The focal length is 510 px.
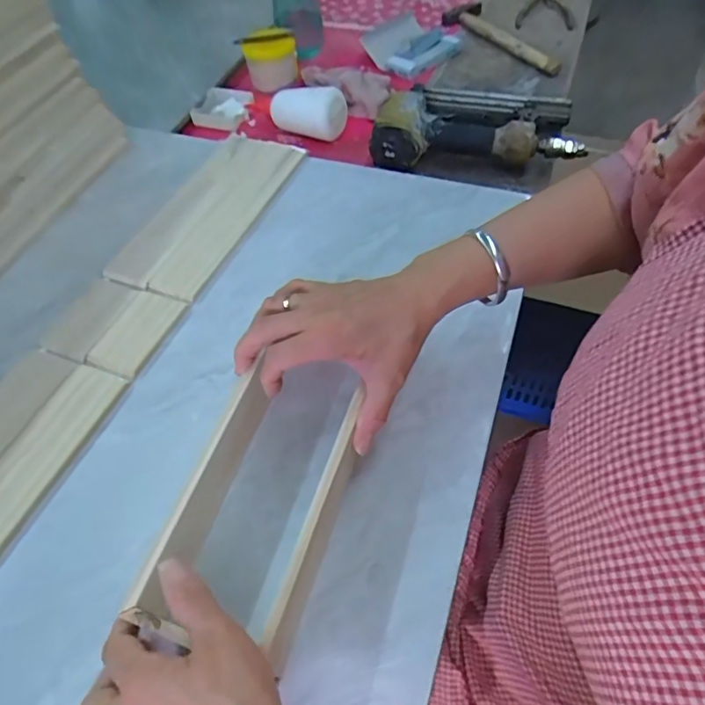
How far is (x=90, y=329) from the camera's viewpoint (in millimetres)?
516

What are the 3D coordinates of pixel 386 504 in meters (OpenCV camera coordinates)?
(0.027, 0.120, 0.406)

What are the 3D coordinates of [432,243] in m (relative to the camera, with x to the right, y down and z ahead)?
(0.093, -0.127, 0.599)

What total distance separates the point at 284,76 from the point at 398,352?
0.636m

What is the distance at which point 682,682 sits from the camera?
15.6 centimetres

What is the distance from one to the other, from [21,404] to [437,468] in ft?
1.256

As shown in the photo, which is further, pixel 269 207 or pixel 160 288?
pixel 269 207

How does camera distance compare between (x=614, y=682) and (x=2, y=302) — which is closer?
(x=614, y=682)

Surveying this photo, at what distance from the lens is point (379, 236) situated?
22.94 inches

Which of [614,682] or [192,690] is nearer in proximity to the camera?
[614,682]

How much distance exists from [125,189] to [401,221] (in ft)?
1.142

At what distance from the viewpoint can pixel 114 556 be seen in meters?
0.385

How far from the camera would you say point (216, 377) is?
0.483m

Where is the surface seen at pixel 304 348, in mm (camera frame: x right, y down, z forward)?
(-35, -3, 378)

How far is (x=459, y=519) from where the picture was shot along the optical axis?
0.395m

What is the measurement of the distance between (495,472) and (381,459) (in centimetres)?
13.6

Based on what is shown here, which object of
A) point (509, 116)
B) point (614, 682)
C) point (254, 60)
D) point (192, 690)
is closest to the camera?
point (614, 682)

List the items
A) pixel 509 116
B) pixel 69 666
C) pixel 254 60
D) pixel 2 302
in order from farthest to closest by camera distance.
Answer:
pixel 254 60
pixel 509 116
pixel 2 302
pixel 69 666

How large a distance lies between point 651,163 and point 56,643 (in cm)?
51.1

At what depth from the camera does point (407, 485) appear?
16.27 inches

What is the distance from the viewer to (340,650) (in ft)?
1.148

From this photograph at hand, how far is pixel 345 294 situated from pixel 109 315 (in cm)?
27.8

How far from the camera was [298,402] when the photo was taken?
45.2 centimetres
